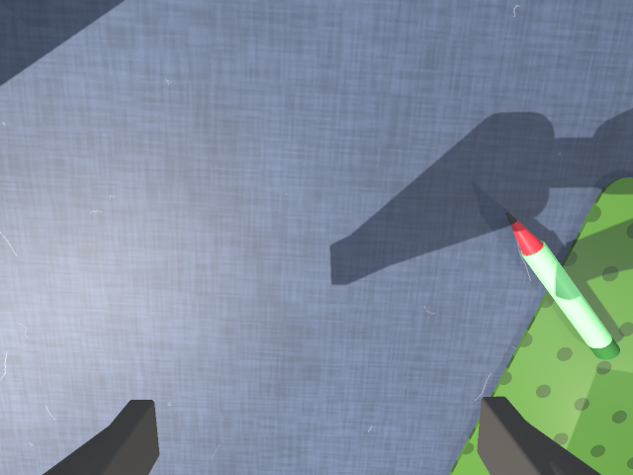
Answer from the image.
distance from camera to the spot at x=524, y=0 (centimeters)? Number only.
14.0
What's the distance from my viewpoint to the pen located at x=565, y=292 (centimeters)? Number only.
15.3
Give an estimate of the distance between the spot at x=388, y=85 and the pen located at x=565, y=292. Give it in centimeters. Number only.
11.7
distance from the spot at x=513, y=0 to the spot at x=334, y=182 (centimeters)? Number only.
10.0
